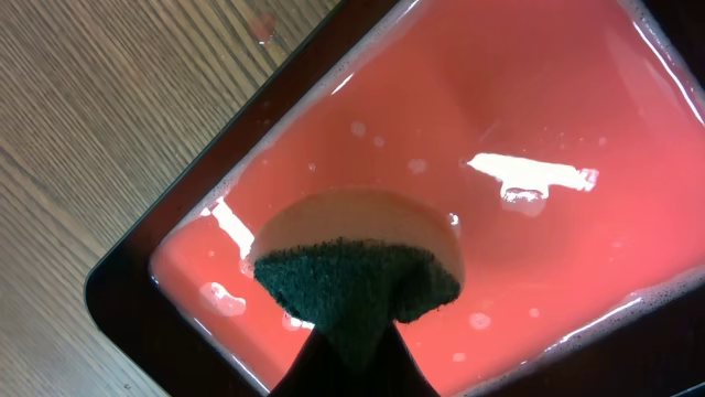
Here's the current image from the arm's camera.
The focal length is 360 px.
**Question:** In this picture, how far from the camera is the point at x=72, y=318 in inches?
**Answer:** approx. 9.2in

**Question:** Can you tell how far the point at x=104, y=299 is from the camera in inches?
**Answer:** approx. 6.9in

**Question:** Please estimate how far the point at x=442, y=132 lies from the point at x=616, y=70. In inches, please.
**Answer:** approx. 2.7in

**Question:** Give me the depth of the point at x=383, y=159. In inches, please.
**Answer:** approx. 6.4in

**Question:** What's the distance from my viewpoint to the point at x=559, y=152 in inches?
**Answer:** approx. 5.9in

